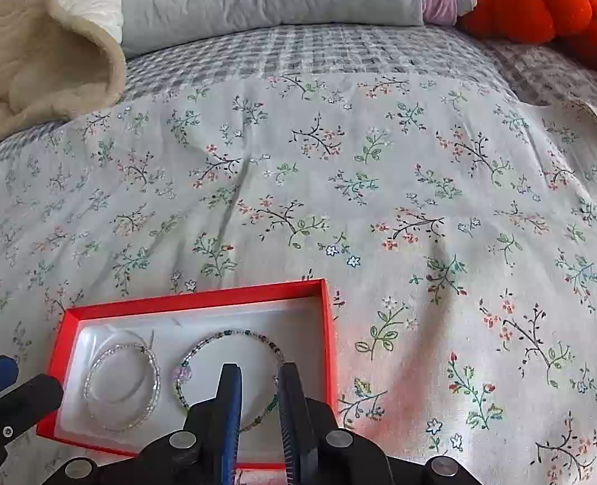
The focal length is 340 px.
What's the depth of pixel <348, 476> in this frame? [cm] Answer in a sentence.
=> It's 6.3 centimeters away.
What's the depth of pixel <523, 265> in this frame? [cm] Answer in a sentence.
=> It's 22.1 centimeters away.
What's the depth of pixel <191, 425> in this frame? [cm] Answer in a sentence.
=> It's 7.9 centimeters away.
What's the depth of pixel <512, 440> in this frame? [cm] Answer in a sentence.
=> It's 15.3 centimeters away.
What's the depth of pixel <243, 451> in this frame? [cm] Answer in a sentence.
=> It's 14.2 centimeters away.
